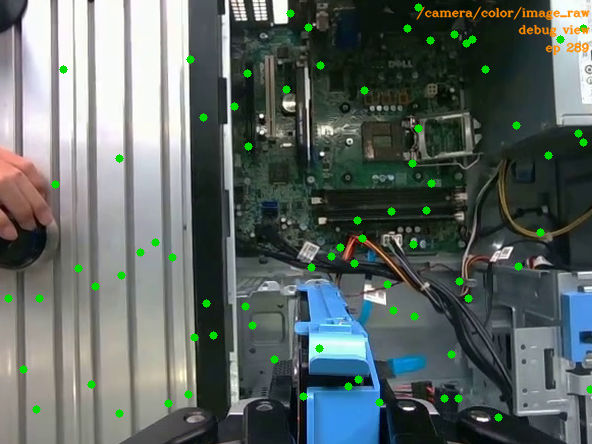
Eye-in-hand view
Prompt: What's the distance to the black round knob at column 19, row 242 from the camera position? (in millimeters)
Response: 392mm

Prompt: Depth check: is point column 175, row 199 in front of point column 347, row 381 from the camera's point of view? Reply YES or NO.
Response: NO

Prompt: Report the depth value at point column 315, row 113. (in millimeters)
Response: 427mm

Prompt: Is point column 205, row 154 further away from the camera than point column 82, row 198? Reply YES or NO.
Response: NO

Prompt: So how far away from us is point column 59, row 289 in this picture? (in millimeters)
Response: 436mm

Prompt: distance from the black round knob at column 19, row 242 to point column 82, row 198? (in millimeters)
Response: 76mm

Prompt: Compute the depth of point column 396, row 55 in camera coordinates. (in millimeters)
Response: 429mm

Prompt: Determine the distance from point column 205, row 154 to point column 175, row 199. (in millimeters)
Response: 190mm

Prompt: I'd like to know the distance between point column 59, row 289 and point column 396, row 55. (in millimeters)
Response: 441mm

